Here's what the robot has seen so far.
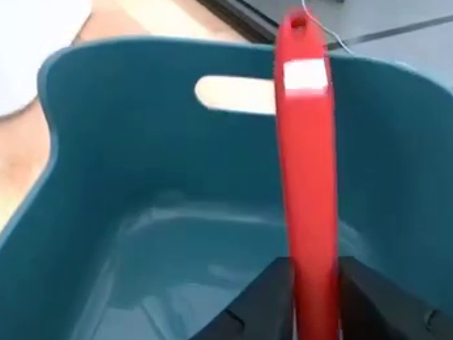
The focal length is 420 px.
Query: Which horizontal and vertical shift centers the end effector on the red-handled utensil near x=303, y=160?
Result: 0.1 inches to the left and 1.2 inches up should do it.
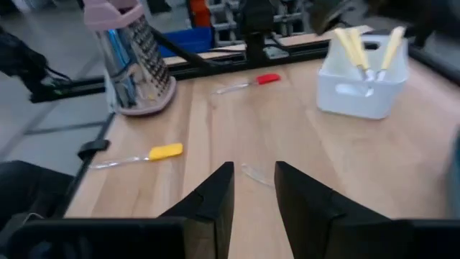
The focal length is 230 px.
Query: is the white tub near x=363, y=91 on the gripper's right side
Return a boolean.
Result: true
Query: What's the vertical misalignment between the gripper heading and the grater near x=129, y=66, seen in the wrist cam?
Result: Move 0.5 inches up.
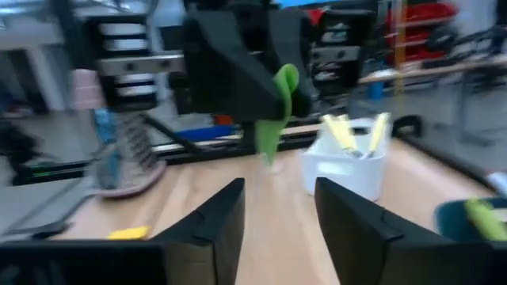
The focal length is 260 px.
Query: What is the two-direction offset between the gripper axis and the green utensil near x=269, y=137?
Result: I'd say 0.1 inches to the left and 0.6 inches up.
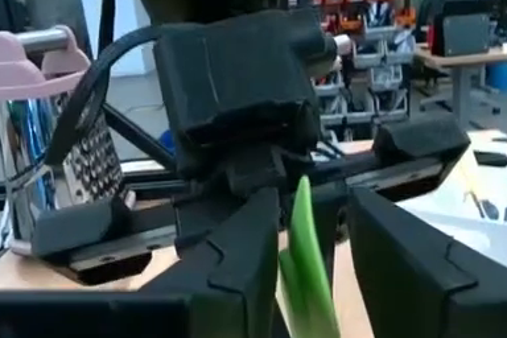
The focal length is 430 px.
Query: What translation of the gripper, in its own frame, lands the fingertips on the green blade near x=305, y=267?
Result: Move 0.1 inches to the left, 0.4 inches down and 0.5 inches back.
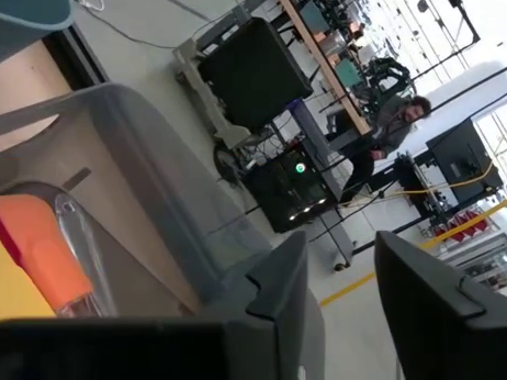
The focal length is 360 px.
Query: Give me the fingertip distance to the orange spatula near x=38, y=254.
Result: Distance is 5.8 inches.
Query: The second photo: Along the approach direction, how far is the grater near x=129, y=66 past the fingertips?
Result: I'd say 14.9 inches.
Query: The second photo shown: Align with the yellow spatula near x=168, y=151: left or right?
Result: Should be left.
